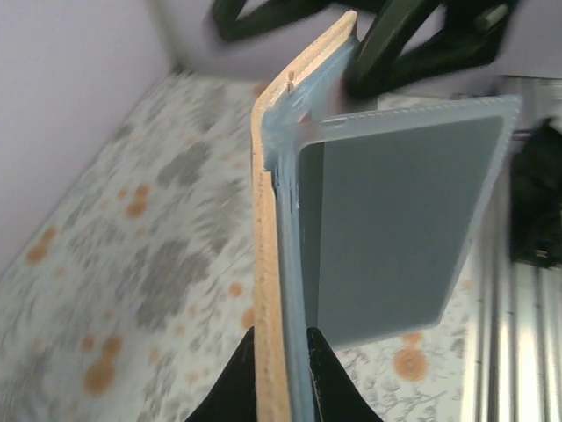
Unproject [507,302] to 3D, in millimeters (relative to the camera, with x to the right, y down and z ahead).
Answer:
(290, 117, 485)

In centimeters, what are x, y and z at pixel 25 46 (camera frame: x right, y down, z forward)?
(-40.2, -25.9, 58.9)

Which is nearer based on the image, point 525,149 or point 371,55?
point 371,55

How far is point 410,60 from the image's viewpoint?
139 millimetres

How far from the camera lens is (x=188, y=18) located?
2.772 feet

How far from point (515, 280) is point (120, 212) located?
24.50 inches

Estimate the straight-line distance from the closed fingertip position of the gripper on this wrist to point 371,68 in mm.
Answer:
87

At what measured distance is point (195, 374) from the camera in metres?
0.486

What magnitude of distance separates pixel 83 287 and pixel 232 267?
0.237 m

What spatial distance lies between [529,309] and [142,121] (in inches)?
30.09

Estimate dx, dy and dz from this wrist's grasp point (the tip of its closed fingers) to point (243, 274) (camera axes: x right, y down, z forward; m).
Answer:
(-0.056, 0.060, 0.467)

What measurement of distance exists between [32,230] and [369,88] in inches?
28.26

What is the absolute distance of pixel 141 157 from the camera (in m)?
0.744

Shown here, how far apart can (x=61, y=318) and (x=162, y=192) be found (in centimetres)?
25.6

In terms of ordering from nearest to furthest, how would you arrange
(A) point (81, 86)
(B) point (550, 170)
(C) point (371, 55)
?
(C) point (371, 55), (B) point (550, 170), (A) point (81, 86)

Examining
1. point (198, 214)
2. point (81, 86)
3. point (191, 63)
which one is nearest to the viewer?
point (198, 214)

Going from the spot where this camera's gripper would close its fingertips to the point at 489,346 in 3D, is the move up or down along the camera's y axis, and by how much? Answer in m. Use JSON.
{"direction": "down", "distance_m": 0.130}

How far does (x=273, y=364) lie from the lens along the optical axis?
0.062 meters

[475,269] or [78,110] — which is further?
[78,110]

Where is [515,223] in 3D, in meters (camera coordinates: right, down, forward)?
(0.335, 0.018, 0.542)

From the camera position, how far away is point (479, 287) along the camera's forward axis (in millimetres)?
503

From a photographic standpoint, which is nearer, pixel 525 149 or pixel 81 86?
pixel 525 149

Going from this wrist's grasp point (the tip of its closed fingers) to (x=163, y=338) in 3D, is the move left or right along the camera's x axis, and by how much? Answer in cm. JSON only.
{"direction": "left", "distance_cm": 16.2}

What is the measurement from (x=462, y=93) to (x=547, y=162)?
1.099 ft

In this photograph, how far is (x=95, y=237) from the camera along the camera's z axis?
64.2 cm

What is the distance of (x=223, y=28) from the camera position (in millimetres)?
153

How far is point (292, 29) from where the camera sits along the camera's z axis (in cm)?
78.1
